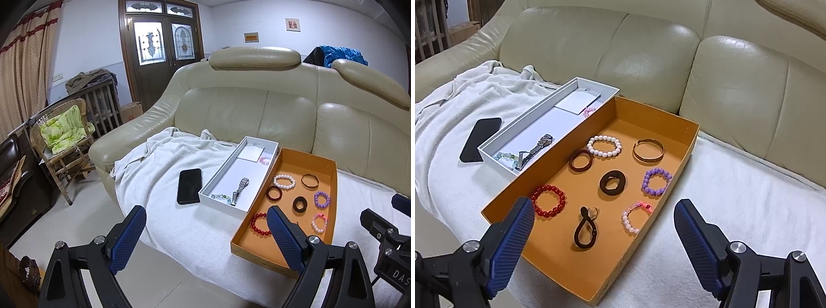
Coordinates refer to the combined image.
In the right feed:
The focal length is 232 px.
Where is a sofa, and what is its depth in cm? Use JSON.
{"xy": [673, 54], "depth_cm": 56.2}
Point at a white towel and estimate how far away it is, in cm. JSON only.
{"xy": [730, 211], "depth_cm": 34.3}
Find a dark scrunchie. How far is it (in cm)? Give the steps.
Pixel: (612, 181)
Endpoints: (601, 179), (625, 186)
Apparent span = √((625 − 601)² + (186 − 179)²) = 25 px
Physical span ≈ 4.3 cm
Depth = focal length × physical span / apparent span = 232 × 4.3 / 25 = 39.9 cm
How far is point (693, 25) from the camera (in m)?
0.593
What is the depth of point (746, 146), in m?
0.460
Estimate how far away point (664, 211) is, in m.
0.352
